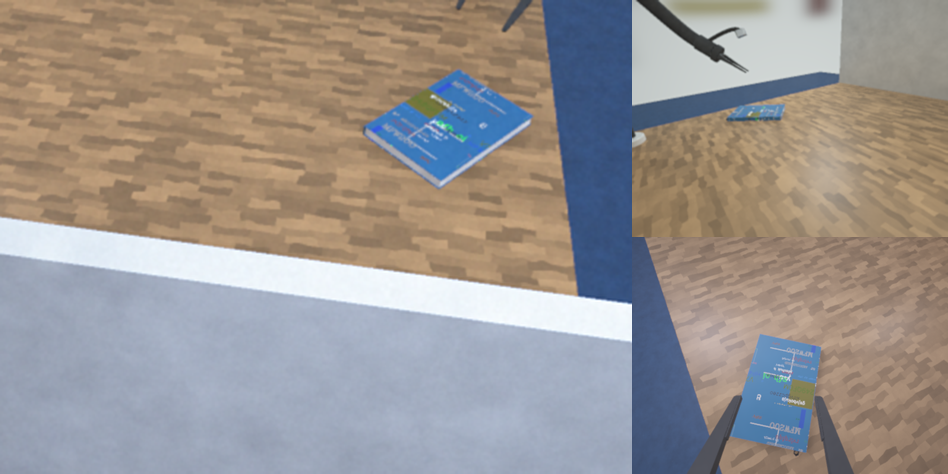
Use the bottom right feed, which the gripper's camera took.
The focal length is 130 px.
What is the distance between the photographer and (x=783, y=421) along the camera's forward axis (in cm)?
25.5

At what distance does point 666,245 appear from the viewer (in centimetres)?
38.8

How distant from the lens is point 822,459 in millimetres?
254

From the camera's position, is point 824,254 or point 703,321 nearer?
point 703,321

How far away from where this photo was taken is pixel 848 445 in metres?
0.263

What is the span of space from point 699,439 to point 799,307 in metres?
1.116

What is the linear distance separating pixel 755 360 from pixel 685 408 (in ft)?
3.400

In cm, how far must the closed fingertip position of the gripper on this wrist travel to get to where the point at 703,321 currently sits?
31.5

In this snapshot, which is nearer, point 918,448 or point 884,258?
point 918,448

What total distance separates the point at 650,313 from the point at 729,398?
1495mm

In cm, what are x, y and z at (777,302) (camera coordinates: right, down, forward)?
(-3.4, -14.1, 35.1)

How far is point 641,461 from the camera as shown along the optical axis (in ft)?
2.812

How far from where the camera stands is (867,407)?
11.27 inches

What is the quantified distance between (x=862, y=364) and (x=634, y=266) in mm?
2167

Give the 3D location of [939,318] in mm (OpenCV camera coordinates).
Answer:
(414, -102, 365)

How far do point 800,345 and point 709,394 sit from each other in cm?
22.3

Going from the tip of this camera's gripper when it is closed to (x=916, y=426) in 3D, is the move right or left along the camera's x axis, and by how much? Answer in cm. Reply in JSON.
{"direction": "right", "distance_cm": 28.0}

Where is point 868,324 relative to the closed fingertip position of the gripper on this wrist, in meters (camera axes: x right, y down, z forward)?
(0.218, -0.119, 0.233)

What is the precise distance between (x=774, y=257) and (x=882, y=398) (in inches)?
18.77

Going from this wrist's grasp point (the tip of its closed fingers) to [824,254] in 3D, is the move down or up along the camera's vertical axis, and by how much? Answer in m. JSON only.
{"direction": "up", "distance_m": 0.350}

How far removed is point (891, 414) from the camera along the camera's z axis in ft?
0.935

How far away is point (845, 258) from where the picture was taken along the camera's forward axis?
41.3cm

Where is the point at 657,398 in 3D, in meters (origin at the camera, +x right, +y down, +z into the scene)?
(-0.976, 0.321, 0.969)

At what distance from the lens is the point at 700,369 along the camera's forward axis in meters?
0.290

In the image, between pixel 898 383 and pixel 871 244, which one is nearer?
pixel 898 383
